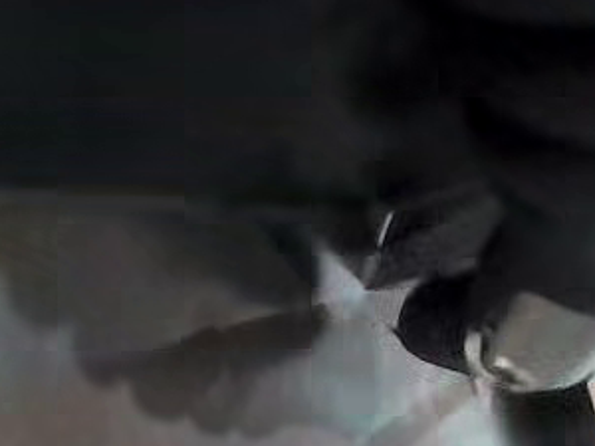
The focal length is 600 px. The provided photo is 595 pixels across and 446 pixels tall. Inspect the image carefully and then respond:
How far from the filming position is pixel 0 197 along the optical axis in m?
0.068

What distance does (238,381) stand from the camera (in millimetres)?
96

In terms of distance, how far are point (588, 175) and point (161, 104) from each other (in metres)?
0.043

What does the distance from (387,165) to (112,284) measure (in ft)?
0.160

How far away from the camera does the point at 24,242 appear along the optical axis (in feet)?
0.229

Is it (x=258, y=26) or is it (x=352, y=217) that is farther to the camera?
(x=352, y=217)

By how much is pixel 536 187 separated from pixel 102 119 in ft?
0.151

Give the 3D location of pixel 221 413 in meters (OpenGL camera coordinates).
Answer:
(-0.012, -0.030, -0.091)

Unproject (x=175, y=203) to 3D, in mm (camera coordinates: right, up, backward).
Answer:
(-18, 3, -92)

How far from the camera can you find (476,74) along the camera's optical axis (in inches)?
2.58

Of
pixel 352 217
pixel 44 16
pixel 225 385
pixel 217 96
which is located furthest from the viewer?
pixel 352 217

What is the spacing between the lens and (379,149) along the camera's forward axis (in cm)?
9.8

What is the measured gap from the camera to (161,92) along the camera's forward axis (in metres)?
0.066

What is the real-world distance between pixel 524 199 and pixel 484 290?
0.073ft

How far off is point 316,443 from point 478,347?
0.111 ft

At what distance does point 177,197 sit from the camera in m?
0.090

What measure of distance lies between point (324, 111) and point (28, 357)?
0.048 meters

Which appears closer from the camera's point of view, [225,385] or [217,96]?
[217,96]

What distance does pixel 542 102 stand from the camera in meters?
0.062

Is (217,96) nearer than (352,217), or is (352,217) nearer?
(217,96)

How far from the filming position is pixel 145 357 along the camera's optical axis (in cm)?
8.3

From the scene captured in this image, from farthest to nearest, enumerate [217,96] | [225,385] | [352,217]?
[352,217] > [225,385] > [217,96]

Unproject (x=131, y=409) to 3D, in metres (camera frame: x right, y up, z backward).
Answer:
(-0.023, -0.026, -0.079)
